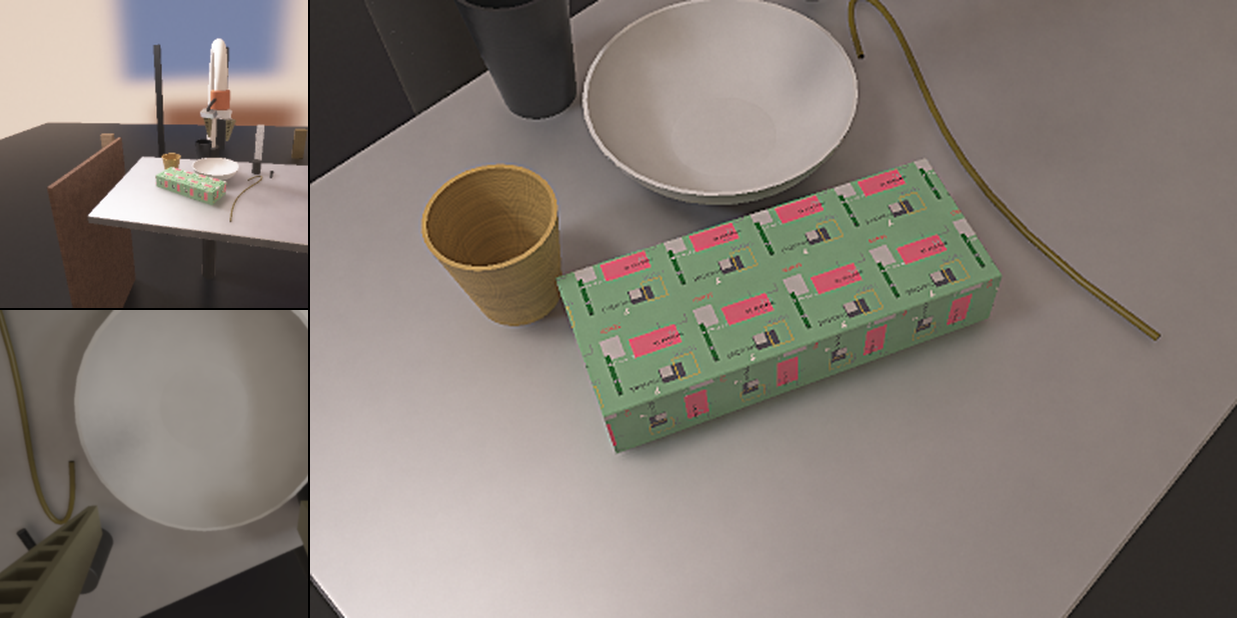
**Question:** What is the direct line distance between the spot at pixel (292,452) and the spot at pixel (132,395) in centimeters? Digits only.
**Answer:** 14.6

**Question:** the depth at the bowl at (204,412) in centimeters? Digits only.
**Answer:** 27.1

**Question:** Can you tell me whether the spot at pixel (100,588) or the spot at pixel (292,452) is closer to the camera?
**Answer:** spot at pixel (292,452)

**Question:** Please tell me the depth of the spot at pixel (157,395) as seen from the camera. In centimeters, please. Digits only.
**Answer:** 27.0

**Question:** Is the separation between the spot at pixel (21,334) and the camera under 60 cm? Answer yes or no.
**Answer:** yes

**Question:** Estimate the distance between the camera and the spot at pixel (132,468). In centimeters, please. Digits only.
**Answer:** 27.7

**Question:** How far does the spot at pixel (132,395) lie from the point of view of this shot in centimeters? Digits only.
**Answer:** 26.6

